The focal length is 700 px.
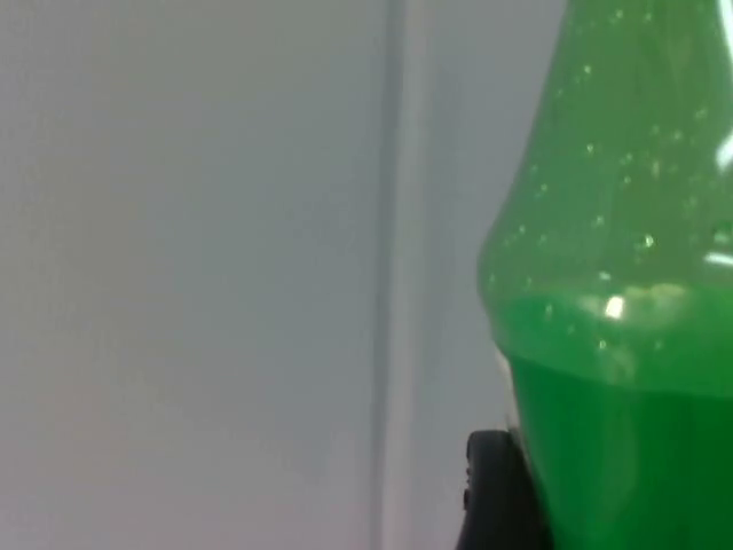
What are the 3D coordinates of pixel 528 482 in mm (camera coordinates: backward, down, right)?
(-93, 26, 21)

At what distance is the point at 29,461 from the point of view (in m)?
0.335

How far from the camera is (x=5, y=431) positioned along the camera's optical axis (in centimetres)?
33.2

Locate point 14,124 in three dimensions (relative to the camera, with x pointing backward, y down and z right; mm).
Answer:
(-300, -69, -151)

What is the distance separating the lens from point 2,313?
0.319m

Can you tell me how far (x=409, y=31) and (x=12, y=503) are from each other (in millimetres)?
288

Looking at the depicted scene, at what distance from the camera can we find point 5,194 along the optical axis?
306 millimetres

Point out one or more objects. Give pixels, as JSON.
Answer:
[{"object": "wall", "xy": [173, 229]}]

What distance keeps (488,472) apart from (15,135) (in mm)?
279

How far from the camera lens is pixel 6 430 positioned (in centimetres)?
33.2

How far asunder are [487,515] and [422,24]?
0.266 m

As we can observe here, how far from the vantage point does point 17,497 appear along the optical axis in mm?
339

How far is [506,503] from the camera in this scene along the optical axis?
0.087 metres

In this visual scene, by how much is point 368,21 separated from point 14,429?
0.814 ft

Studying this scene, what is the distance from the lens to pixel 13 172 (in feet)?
1.000
